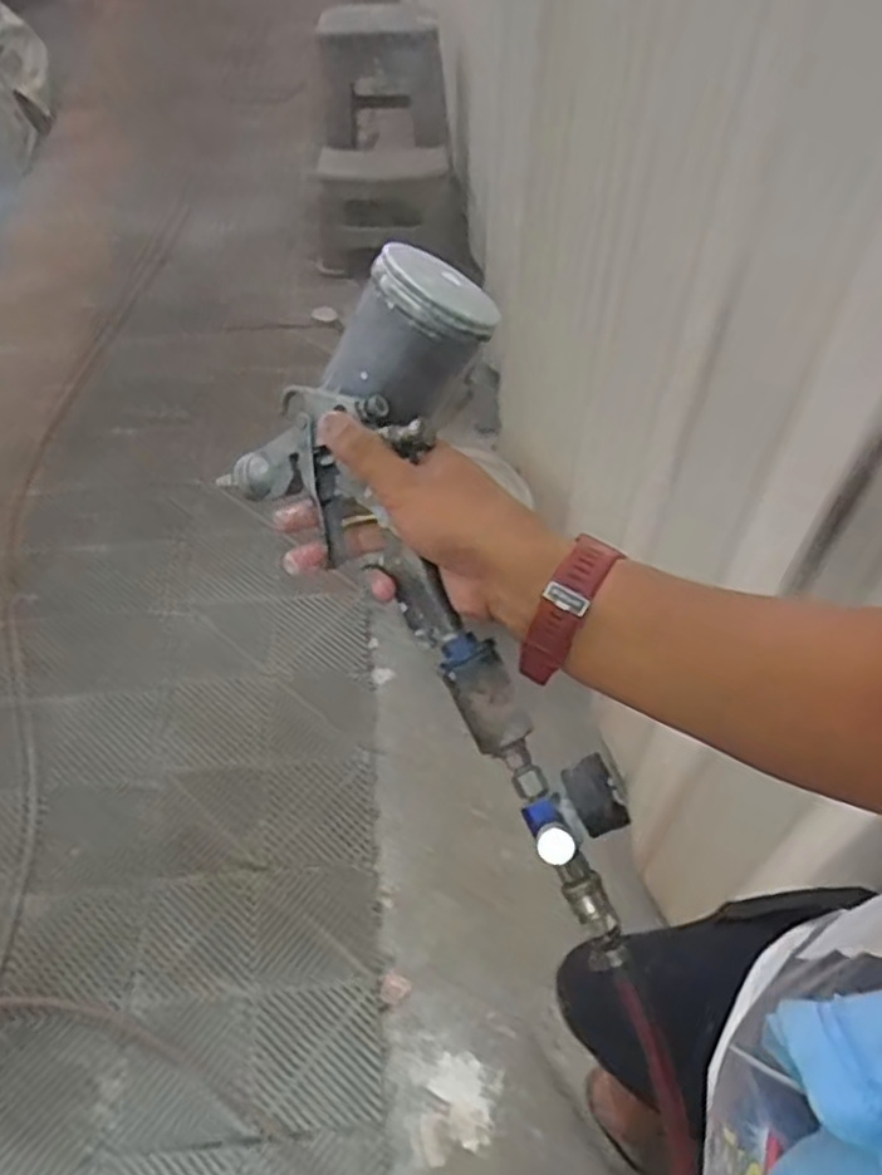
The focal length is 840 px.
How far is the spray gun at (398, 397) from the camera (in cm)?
47.5
